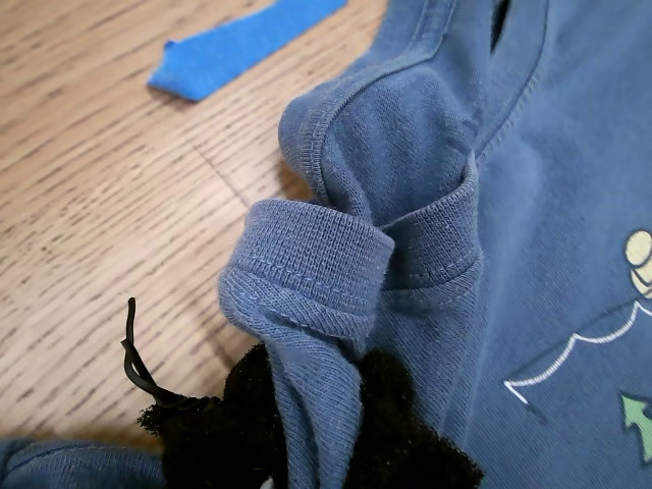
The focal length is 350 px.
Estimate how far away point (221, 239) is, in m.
0.093
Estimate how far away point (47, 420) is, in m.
0.078
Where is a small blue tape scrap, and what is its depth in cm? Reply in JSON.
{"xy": [246, 46], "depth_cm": 10.7}
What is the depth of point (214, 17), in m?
0.109
